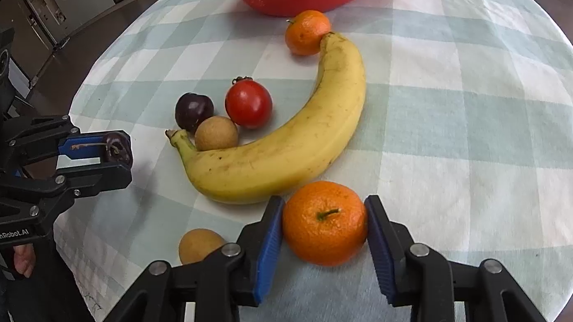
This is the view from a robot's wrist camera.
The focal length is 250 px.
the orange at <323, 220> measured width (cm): 3.6
